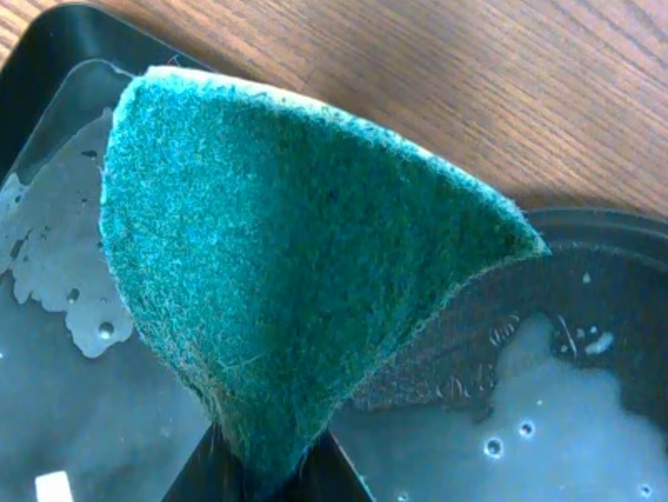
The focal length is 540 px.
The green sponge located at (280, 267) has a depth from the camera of 0.072 meters.
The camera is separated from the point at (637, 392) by 0.318 meters.
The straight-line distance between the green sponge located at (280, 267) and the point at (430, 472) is 0.251 meters.
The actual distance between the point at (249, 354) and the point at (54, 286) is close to 0.230 meters.
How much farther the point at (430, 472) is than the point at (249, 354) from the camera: 0.217 meters.
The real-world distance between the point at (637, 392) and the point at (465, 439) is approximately 0.102 meters.
